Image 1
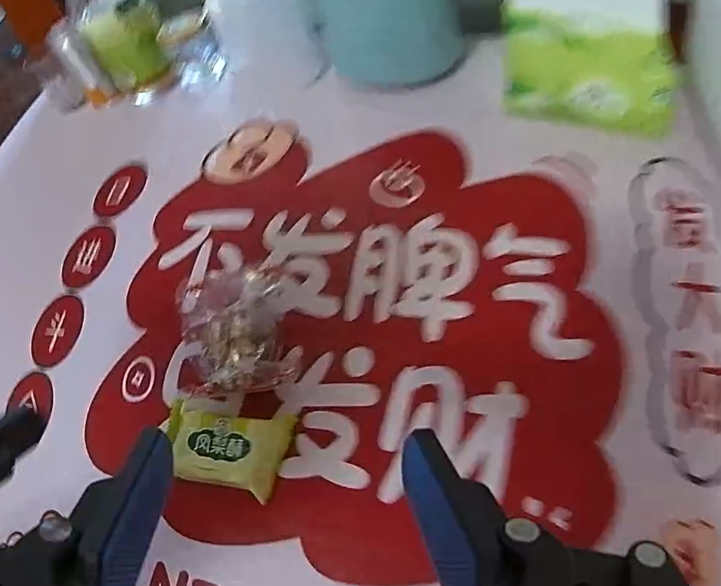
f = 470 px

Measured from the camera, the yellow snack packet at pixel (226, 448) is 22.3 centimetres away.
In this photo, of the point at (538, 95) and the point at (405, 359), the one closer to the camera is the point at (405, 359).
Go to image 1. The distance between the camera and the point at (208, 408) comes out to 24.9 centimetres.
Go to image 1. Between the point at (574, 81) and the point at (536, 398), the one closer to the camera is the point at (536, 398).
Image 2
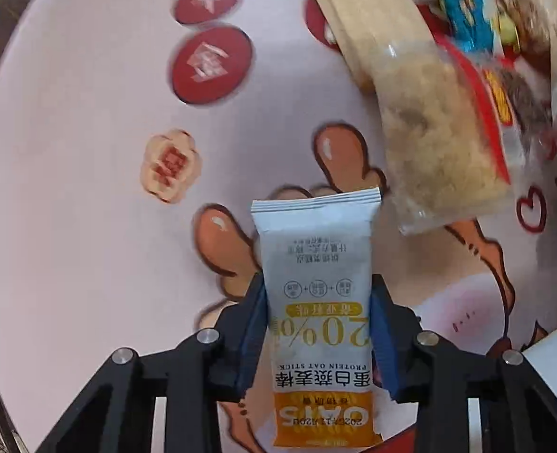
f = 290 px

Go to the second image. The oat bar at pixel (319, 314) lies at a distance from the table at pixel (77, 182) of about 15.9 centimetres.
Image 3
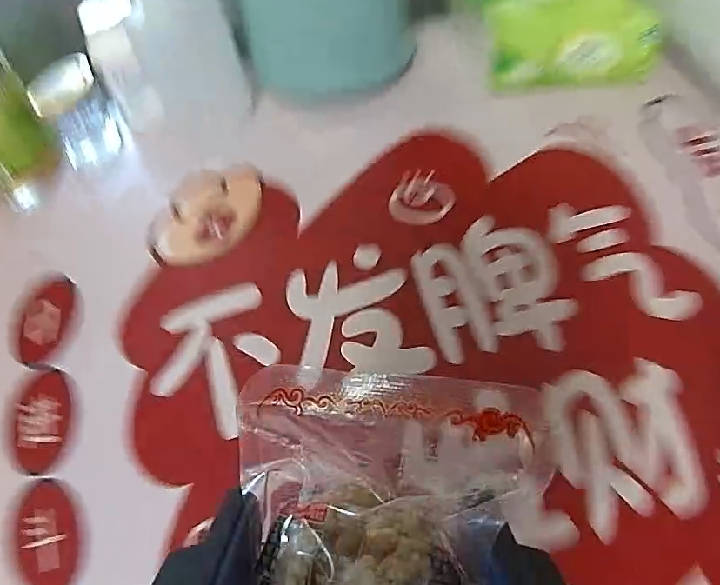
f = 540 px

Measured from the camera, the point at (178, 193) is 32.4 centimetres away.
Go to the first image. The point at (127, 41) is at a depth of 35.3 centimetres.
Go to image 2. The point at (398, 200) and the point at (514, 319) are 10.2 centimetres apart.
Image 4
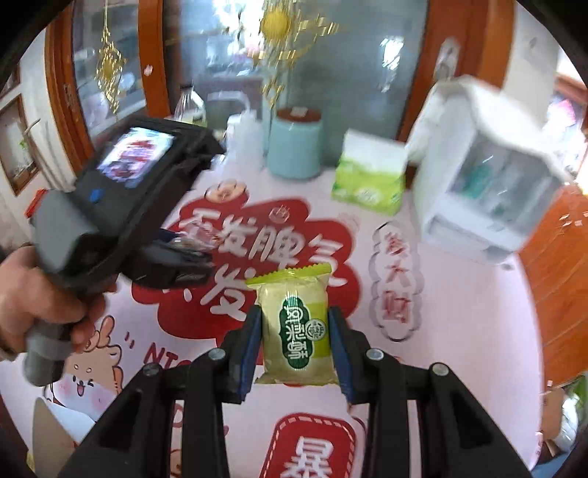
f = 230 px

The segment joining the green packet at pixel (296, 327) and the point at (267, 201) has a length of 31.7 centimetres.
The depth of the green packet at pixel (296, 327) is 10.8 centimetres.
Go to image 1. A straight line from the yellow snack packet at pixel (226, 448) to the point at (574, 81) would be 31.7 centimetres long.
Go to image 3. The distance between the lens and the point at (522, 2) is 29.4 centimetres.
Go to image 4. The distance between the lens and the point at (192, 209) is 37.0 centimetres.
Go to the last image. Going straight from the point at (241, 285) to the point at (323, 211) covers 19.3 centimetres.
